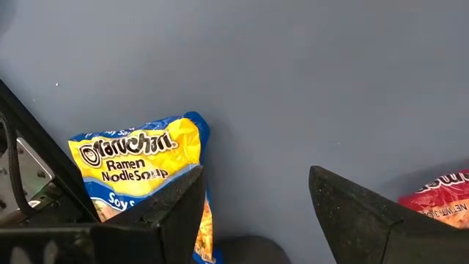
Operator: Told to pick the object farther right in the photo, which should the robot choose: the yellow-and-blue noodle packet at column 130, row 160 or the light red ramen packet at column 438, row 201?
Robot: the light red ramen packet
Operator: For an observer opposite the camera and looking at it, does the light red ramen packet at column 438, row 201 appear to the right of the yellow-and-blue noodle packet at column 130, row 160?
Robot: no
